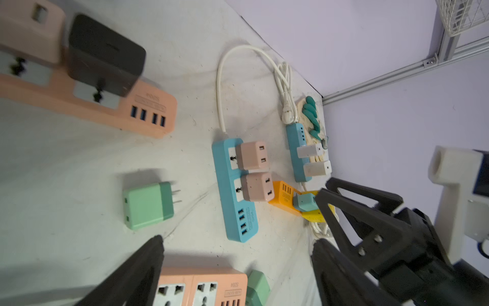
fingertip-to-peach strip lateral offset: left 105 mm
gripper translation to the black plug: left 104 mm, up 91 mm and forward 88 mm
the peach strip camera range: 196 mm
